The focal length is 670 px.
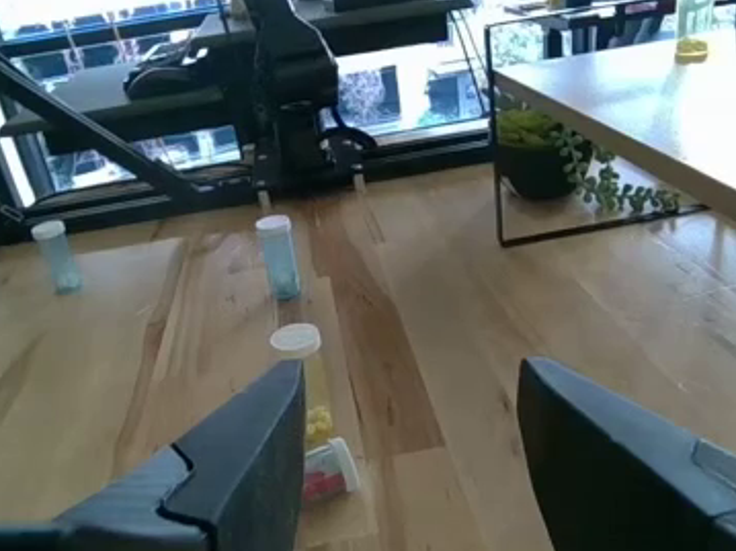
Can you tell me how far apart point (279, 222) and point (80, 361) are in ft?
0.581

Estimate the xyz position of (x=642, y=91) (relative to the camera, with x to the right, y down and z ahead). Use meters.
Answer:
(0.158, -0.107, 0.384)

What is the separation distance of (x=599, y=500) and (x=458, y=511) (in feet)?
0.820

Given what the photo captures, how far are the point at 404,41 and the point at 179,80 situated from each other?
1.208ft

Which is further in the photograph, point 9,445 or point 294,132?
point 294,132

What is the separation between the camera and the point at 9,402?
0.446 meters

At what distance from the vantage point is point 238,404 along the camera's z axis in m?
0.086

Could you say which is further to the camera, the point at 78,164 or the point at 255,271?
the point at 78,164

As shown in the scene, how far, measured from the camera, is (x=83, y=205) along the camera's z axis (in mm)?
763

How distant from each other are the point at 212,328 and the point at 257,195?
0.271 metres

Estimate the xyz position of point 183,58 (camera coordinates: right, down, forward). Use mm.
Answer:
(-306, -360, 1092)

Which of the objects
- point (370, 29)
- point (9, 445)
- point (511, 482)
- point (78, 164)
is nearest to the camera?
point (511, 482)

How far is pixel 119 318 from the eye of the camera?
21.01 inches

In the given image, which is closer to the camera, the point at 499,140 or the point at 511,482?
the point at 511,482

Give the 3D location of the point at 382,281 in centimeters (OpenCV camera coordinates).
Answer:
(1.1, 0.5, 53.3)

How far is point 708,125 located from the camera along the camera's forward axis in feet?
1.017

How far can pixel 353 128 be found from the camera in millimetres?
760

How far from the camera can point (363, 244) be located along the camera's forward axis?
1.984ft

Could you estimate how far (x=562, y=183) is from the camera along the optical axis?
62.6 centimetres

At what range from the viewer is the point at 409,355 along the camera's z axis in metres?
0.435

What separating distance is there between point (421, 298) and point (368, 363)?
0.289 ft

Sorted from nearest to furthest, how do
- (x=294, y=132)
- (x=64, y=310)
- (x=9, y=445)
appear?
(x=9, y=445) → (x=64, y=310) → (x=294, y=132)
